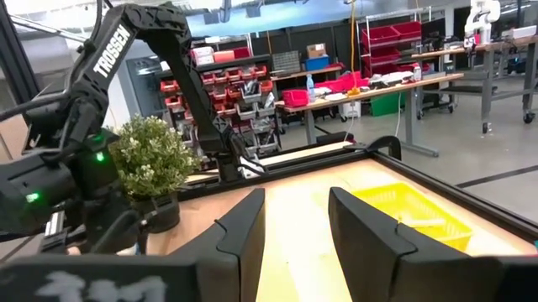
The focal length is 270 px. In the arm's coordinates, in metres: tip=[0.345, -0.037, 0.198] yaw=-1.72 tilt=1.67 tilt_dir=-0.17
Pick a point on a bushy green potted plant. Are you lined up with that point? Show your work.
Bushy green potted plant: at (155, 162)
Where the gripper would land if lowered straight down: below the image
Offset right in the image ≈ -0.224 m
Offset up in the image ≈ 0.344 m
Image right, in the arm's axes = (cos(yaw), sin(yaw)) = (cos(-1.72), sin(-1.72)) = (-0.149, -0.989)
Image up, in the arm's axes = (-sin(yaw), cos(yaw)) = (0.989, -0.149)
Move = offset right × image right + offset up × image up = -0.224 × (-0.149, -0.989) + 0.344 × (0.989, -0.149) = (0.374, 0.170) m
New position = tip + move = (0.345, -0.037) + (0.374, 0.170) = (0.719, 0.133) m
Distance to move = √(0.374² + 0.170²) = 0.411 m
Lined up (within 0.02 m)? 0.411 ≥ 0.02, so no
